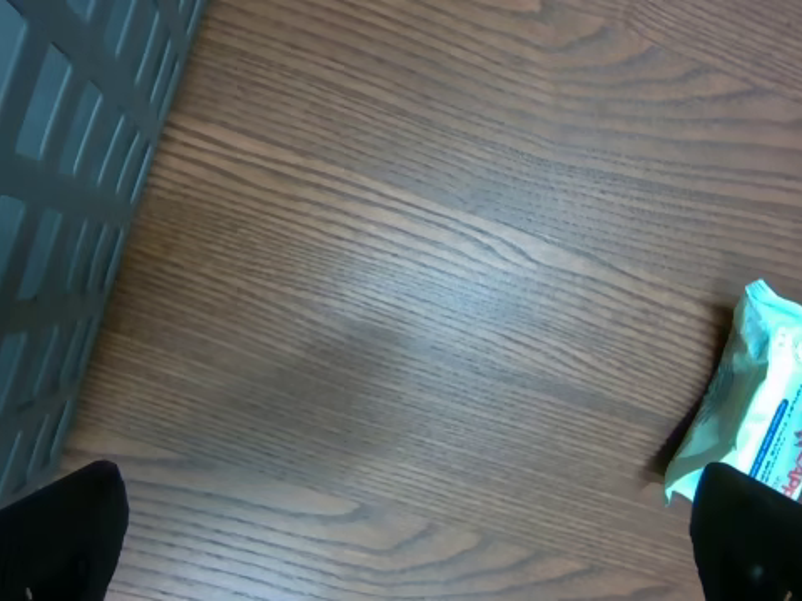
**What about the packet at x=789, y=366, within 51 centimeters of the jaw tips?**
yes

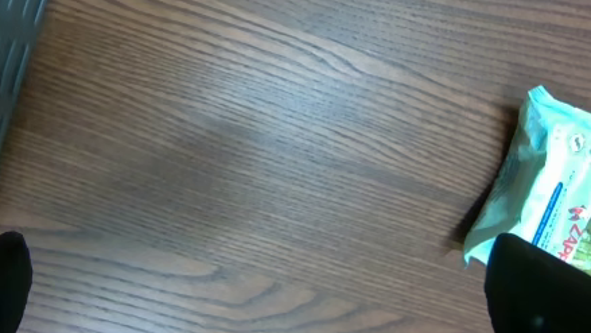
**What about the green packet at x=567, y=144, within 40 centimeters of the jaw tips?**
yes

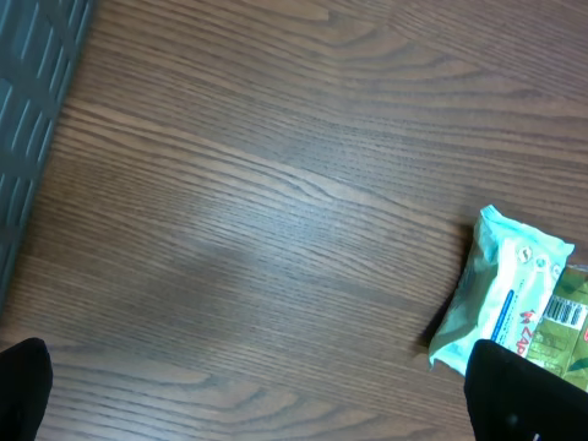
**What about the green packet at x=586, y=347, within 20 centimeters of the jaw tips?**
no

